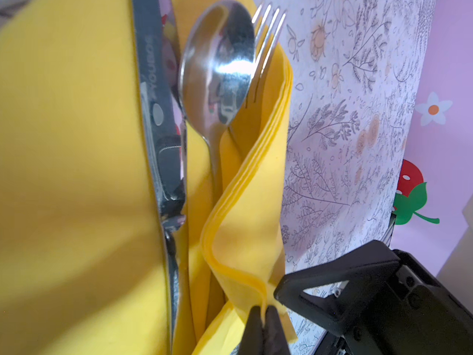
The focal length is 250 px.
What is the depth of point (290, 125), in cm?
15.8
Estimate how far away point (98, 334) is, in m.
0.088
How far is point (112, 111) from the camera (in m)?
0.075
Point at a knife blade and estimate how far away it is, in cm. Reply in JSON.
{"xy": [152, 7], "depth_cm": 7.6}
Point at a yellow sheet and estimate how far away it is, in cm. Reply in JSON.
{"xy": [44, 281], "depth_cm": 7.2}
